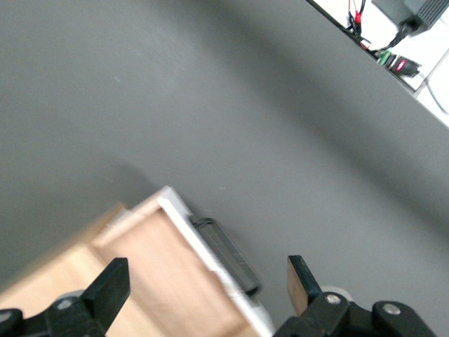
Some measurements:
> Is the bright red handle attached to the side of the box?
It's attached there, but it's black
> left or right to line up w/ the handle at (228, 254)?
right
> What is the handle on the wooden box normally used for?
Pulling or lifting it
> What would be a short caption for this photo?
Gripper above a plain grey surface
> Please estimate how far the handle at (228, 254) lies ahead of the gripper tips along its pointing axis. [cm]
29.8
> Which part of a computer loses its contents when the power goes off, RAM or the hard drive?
RAM
